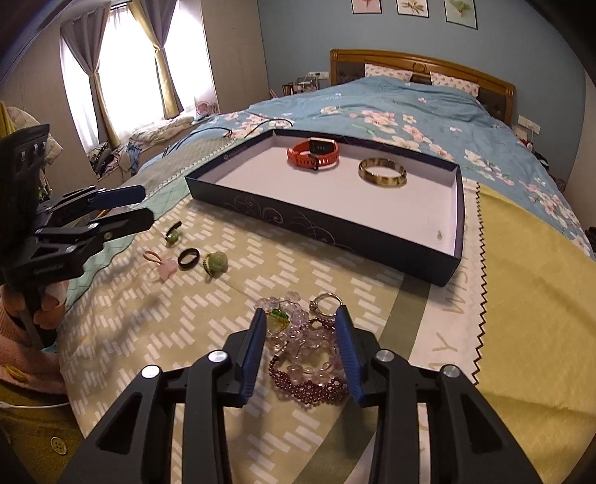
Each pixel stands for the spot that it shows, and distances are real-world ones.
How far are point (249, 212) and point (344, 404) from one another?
0.185 meters

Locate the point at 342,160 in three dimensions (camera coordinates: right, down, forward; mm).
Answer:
(61, -136, 294)

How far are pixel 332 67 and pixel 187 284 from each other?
2.505 meters

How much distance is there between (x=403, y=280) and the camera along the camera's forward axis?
0.157 m

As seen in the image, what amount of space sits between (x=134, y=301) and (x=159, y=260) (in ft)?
0.161

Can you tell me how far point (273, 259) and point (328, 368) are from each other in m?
0.096

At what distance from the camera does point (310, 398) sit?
0.355 feet

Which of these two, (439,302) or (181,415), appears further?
(439,302)

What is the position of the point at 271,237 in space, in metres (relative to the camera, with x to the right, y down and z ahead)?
(-0.024, -0.018, 0.201)

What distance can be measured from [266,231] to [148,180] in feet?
1.010

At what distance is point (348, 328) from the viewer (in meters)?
0.097

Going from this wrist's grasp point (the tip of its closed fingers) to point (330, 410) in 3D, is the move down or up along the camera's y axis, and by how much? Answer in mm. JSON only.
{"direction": "down", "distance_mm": 46}

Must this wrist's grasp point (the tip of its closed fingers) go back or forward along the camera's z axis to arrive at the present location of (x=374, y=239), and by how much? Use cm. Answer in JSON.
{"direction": "forward", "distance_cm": 2.7}

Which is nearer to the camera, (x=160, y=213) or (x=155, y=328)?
(x=155, y=328)

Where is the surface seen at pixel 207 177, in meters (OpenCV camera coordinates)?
(-0.122, -0.107, 0.272)

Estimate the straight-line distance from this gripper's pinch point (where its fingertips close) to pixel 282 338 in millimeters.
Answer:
18

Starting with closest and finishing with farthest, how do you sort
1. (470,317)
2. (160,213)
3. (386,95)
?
(470,317), (160,213), (386,95)

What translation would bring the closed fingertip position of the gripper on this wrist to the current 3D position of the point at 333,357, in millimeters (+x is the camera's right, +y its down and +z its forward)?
(19, 22, -4)

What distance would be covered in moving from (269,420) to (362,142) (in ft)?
1.067

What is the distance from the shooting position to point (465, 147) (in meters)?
0.602

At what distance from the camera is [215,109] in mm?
2008

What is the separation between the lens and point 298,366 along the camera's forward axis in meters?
0.123

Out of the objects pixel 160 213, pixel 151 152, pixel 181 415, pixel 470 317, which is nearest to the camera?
pixel 181 415

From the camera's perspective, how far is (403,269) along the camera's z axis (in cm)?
15.9

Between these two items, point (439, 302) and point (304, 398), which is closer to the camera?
point (304, 398)

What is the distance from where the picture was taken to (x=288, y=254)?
18.6cm

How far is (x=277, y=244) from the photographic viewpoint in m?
0.195
